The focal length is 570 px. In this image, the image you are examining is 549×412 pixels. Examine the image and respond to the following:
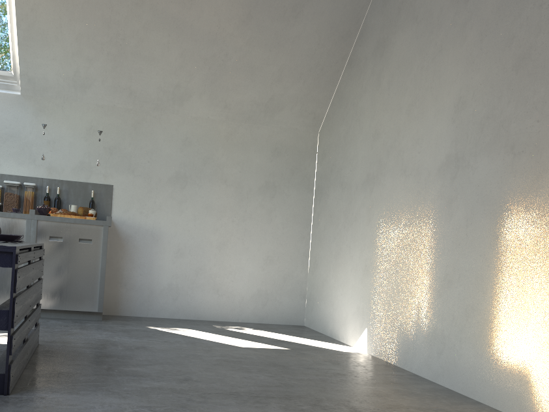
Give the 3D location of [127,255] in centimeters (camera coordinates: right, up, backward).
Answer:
(-167, -56, -635)

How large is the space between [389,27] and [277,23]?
3.74 ft

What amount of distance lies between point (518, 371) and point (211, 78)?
429 cm

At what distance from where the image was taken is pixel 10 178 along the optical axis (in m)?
6.01

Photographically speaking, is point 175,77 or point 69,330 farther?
point 175,77

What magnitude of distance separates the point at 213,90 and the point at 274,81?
2.24ft

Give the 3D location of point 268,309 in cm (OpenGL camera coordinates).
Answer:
(-8, -124, -681)

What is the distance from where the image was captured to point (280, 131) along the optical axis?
6.97 meters

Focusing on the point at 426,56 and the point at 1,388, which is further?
the point at 426,56

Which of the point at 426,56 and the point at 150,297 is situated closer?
the point at 426,56

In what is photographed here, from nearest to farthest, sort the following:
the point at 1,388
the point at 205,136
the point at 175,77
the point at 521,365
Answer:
the point at 1,388 < the point at 521,365 < the point at 175,77 < the point at 205,136

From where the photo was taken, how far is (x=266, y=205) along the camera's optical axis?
271 inches

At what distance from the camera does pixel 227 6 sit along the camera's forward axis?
5846 mm

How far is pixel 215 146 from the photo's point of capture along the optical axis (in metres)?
6.73

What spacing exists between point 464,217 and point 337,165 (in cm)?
243

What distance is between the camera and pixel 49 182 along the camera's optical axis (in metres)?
6.13

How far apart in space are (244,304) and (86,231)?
208 centimetres

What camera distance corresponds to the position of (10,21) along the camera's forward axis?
570 cm

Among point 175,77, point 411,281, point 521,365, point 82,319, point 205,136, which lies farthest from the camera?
point 205,136

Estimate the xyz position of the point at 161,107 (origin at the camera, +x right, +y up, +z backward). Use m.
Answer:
(-1.28, 1.12, -6.51)

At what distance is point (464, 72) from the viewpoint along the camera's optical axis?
4419mm

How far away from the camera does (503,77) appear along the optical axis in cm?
399

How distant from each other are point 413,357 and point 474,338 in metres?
0.78
